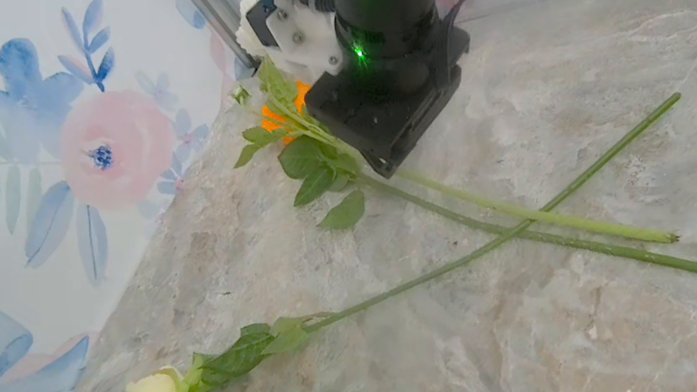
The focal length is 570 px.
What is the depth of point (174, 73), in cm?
73.5
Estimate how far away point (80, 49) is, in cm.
63.5
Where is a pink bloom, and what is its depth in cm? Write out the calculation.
Pixel: (117, 138)
Opposite edges: (62, 163), (173, 133)
Size in the image = √((173 − 62)² + (163 − 133)²) = 115 px
Physical size ≈ 13.3 cm
Depth = focal length × physical size ÷ size in the image = 570 × 13.3 ÷ 115 = 65.9 cm
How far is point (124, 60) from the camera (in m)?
0.679
